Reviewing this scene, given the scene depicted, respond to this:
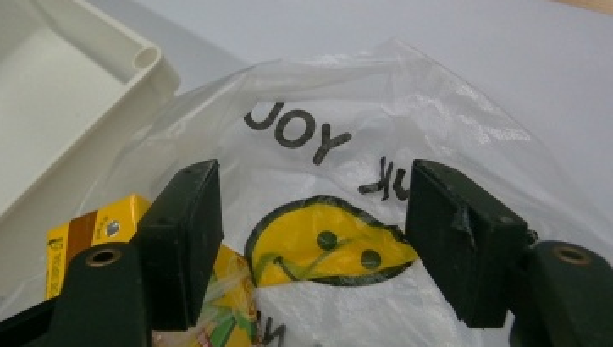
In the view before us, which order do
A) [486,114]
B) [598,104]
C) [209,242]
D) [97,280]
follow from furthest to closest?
[598,104], [486,114], [209,242], [97,280]

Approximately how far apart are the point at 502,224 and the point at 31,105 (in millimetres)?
410

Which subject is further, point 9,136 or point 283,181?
point 9,136

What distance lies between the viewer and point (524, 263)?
2.89 inches

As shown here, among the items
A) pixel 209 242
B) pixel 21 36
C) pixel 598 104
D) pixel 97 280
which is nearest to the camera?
pixel 97 280

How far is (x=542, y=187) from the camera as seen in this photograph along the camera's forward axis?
0.645ft

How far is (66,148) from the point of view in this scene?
0.626 ft

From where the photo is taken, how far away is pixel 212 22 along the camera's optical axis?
331 mm

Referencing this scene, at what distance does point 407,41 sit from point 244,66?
0.127 metres

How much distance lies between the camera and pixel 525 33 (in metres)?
0.249

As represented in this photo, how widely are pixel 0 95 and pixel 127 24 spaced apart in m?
0.147

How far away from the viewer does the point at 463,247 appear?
0.266 ft

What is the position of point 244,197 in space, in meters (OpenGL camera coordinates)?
(-0.041, -0.016, -0.243)

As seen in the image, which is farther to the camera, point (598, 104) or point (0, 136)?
point (0, 136)

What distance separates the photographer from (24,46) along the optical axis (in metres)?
0.379

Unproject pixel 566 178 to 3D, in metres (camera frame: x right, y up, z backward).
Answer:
(0.137, -0.003, -0.197)

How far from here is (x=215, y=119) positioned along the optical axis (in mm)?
182

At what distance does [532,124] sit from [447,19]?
0.101m

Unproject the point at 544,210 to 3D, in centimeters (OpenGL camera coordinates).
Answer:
(12.2, -1.9, -19.2)

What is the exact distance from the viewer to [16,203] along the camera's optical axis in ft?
0.606

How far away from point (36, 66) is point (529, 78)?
44.0cm

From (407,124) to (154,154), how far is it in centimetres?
12.8

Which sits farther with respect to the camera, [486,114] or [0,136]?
[0,136]
